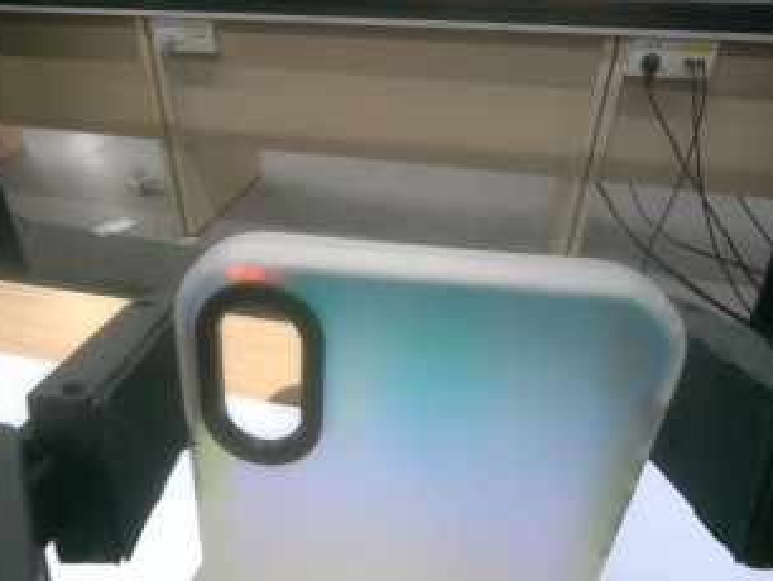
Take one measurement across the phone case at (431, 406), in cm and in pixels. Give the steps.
True size ≈ 7.0 cm
Endpoints: (185, 406), (668, 406)
Size in pixels = 668 - 185 = 483 px
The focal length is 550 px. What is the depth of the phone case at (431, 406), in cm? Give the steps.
Depth = focal length * true size / size in pixels = 550 * 7.0 / 483 = 8.0 cm
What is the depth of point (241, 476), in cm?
8.8
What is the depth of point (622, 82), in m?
1.26
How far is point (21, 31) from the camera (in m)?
1.55
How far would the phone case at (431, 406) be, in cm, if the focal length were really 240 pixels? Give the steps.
Depth = focal length * true size / size in pixels = 240 * 7.0 / 483 = 3.5 cm
